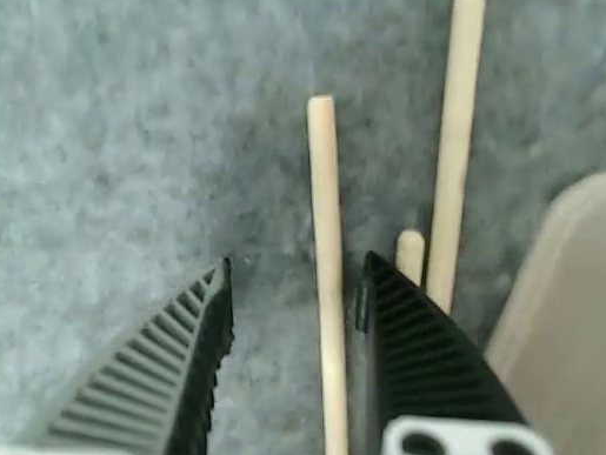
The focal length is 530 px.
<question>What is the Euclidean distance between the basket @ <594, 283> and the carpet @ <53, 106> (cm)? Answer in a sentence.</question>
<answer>The Euclidean distance from the basket @ <594, 283> to the carpet @ <53, 106> measures 12.1 centimetres.</answer>
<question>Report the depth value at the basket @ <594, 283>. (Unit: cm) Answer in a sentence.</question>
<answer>The basket @ <594, 283> appears at a camera distance of 11.0 centimetres.</answer>
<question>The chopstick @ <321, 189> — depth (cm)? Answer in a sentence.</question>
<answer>Looking through the camera, the chopstick @ <321, 189> is about 12.1 centimetres away.</answer>
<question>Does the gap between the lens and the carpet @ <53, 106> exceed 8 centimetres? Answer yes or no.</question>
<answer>Yes</answer>
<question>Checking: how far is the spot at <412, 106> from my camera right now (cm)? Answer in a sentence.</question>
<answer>The spot at <412, 106> appears at a camera distance of 12.3 centimetres.</answer>
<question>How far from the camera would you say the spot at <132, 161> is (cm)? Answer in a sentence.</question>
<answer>In this image, the depth of the spot at <132, 161> is roughly 12.1 centimetres.</answer>
